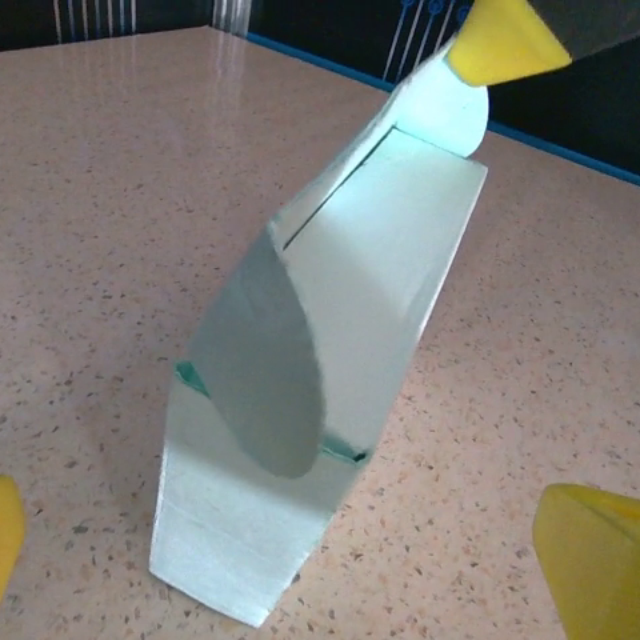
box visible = yes
